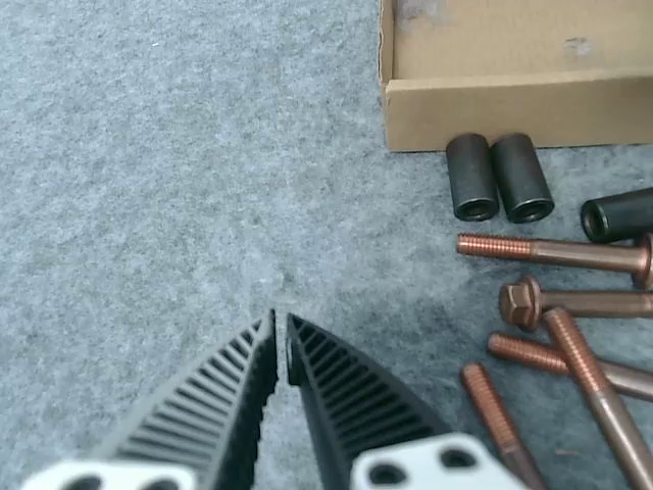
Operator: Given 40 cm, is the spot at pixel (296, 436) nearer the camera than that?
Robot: yes
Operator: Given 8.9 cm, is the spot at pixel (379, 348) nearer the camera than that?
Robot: no
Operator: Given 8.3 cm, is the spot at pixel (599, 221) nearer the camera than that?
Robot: no
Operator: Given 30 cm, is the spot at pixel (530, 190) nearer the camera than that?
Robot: yes
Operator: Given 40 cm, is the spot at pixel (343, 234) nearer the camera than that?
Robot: yes
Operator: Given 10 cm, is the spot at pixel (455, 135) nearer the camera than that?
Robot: no
